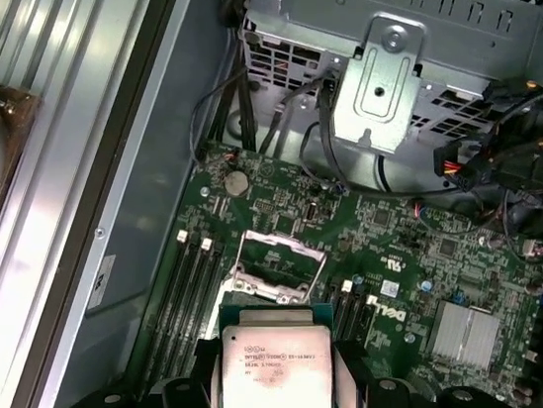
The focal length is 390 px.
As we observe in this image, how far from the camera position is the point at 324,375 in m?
0.147

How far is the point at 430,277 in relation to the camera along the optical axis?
323 mm

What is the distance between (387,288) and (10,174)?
351 millimetres

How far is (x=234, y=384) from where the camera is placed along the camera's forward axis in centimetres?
14.7

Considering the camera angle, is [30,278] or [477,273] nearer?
[477,273]

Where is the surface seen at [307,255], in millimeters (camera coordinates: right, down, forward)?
(29, 42, 324)

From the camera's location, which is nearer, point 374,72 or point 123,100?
point 123,100

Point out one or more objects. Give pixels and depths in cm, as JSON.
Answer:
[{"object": "green board", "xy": [402, 246], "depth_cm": 32.6}, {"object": "open socket", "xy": [273, 273], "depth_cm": 32.3}, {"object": "chip", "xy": [276, 367], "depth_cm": 14.7}]

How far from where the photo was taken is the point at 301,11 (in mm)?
255

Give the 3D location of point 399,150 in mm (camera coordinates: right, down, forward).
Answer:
(111, -47, 346)

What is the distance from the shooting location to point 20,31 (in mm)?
367

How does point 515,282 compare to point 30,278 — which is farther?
point 30,278

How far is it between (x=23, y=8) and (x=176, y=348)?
1.169 ft

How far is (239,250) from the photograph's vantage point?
321 mm

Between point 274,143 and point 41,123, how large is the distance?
222 millimetres

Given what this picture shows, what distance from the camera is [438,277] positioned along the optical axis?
324 millimetres

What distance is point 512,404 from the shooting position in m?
0.317

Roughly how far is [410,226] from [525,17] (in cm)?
16.3
